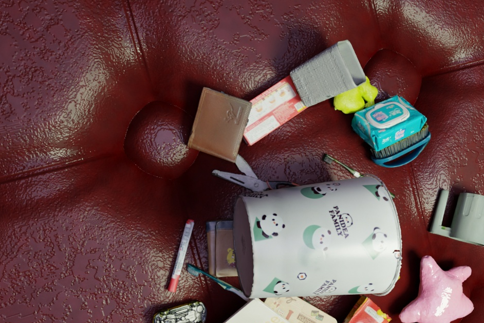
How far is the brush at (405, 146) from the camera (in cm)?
100.8
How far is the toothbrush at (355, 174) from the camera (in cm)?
100.8
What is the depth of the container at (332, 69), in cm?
92.3
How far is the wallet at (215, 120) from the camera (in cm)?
90.8
